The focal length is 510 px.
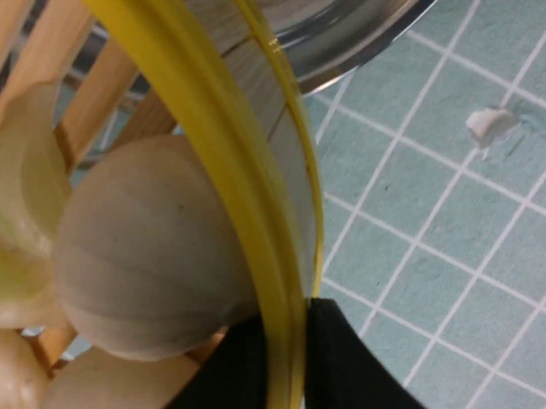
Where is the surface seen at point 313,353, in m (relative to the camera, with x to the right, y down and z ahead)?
(0.008, 0.028, 0.098)

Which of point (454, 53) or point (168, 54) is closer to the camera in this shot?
point (168, 54)

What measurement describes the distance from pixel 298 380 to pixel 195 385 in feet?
0.089

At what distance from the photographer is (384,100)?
0.914 feet

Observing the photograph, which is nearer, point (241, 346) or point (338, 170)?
point (241, 346)

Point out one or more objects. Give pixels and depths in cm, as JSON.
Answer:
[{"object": "small white scrap", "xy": [487, 121], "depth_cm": 27.0}]

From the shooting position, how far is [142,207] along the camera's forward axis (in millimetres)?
89

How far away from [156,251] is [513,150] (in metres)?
0.235

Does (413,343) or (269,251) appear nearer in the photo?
(269,251)

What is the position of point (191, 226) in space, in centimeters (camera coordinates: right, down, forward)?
(-1.4, 0.4, 8.8)

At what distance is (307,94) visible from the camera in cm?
27.7

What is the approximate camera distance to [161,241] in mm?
89

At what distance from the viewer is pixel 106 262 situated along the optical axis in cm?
9.0

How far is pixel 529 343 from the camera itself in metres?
0.295

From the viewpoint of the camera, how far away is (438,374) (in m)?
0.312

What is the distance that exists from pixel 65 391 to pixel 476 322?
24.7 centimetres

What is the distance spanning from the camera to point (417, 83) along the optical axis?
273 mm

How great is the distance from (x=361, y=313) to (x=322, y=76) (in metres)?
0.143
